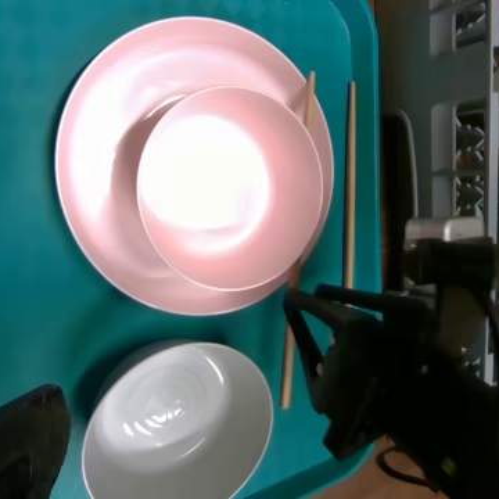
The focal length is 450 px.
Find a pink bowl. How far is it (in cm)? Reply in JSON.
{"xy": [230, 194], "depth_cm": 31.2}
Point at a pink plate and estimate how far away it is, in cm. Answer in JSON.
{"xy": [180, 56], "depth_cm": 28.0}
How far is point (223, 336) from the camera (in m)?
0.330
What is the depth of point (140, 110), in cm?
27.6
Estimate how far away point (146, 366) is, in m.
0.298
